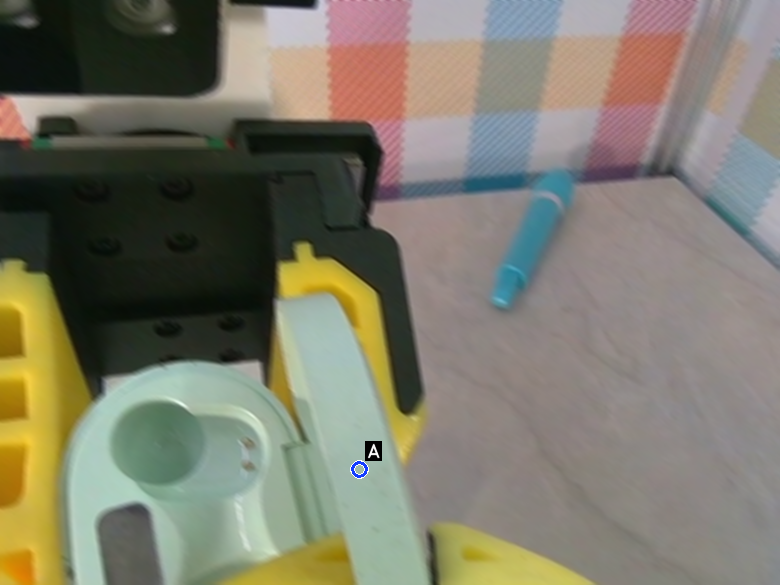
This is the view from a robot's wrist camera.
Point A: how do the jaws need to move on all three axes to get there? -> 0.6cm to the left / 2.8cm up / 1.3cm back.
